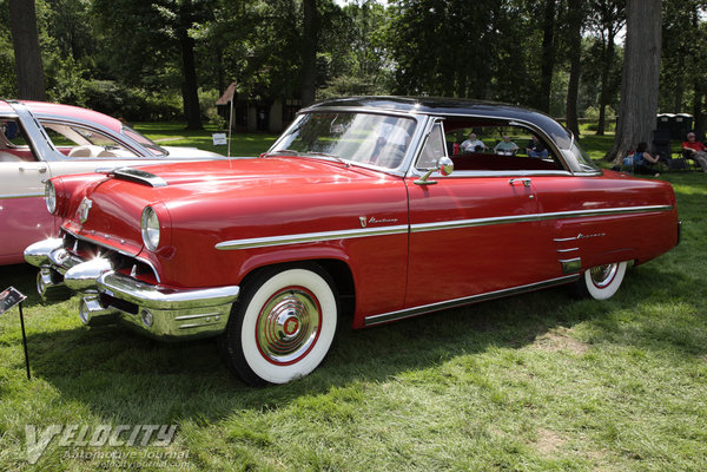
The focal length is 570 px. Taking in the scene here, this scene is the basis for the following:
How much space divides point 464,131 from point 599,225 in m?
1.50

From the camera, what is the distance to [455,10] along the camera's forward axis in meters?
23.8

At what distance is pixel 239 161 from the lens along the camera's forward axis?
14.5ft

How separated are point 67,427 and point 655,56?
15867 mm

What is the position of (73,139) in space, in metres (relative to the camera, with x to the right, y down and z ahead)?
(-2.88, -0.99, 5.85)

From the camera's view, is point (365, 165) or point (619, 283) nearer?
point (365, 165)

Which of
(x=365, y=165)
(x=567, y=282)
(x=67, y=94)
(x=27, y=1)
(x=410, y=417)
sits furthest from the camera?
(x=67, y=94)

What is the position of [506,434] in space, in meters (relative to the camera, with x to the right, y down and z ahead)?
(0.79, 1.02, 2.93)

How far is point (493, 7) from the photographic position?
2291 centimetres

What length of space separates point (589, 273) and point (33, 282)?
16.6 feet

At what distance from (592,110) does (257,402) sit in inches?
3131

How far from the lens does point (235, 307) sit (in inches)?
120

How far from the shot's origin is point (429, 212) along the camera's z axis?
3697 mm

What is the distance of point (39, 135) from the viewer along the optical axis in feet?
17.0

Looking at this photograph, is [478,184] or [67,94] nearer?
[478,184]

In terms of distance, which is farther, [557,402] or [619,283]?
[619,283]

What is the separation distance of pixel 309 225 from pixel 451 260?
45.7 inches

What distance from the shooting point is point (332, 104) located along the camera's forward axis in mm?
4605

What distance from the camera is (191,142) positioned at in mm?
22797

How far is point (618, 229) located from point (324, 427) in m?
3.29

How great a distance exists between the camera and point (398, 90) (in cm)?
2530

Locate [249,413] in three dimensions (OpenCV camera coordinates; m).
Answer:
(-0.54, 0.92, 2.95)

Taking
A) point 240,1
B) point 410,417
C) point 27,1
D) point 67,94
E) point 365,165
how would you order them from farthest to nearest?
1. point 67,94
2. point 240,1
3. point 27,1
4. point 365,165
5. point 410,417
